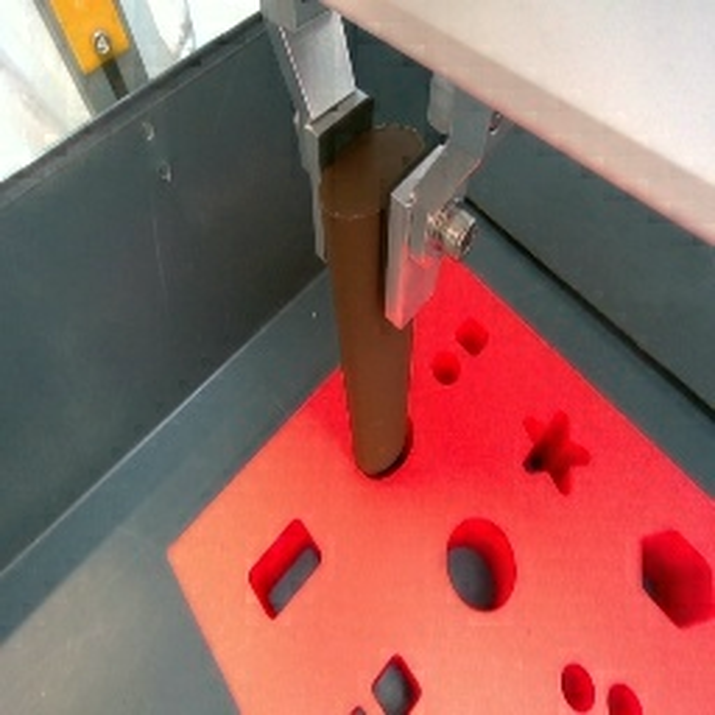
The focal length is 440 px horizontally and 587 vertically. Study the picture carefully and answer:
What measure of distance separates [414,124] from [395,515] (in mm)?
252

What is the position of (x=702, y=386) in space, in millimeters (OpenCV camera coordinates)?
(242, 15, 295)

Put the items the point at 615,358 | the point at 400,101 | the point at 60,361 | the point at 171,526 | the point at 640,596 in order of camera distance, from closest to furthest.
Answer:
1. the point at 640,596
2. the point at 60,361
3. the point at 171,526
4. the point at 615,358
5. the point at 400,101

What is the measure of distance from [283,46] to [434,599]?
19.4 centimetres

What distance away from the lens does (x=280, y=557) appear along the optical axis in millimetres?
250

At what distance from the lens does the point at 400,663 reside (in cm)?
21.7

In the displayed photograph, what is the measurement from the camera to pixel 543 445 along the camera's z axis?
0.266 m

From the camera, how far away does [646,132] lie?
60mm

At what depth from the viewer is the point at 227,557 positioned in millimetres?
232

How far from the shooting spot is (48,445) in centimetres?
27.5

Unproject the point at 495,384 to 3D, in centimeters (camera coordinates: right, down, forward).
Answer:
(8.8, 1.2, 26.3)

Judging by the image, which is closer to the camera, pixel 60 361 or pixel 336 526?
pixel 336 526

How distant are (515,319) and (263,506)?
178mm

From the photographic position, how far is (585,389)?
0.258 meters

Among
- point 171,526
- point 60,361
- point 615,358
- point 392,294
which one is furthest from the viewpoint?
point 615,358

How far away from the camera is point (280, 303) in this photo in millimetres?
354

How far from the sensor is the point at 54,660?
26.1 cm

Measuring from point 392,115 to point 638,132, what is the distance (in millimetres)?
312

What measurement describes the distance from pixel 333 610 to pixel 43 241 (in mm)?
215

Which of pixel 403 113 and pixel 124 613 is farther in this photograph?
pixel 403 113

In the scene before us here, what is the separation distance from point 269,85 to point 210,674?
0.275 m

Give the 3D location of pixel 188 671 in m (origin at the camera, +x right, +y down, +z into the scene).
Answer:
(-0.095, 0.139, 0.255)

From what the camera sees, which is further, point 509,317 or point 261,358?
point 261,358
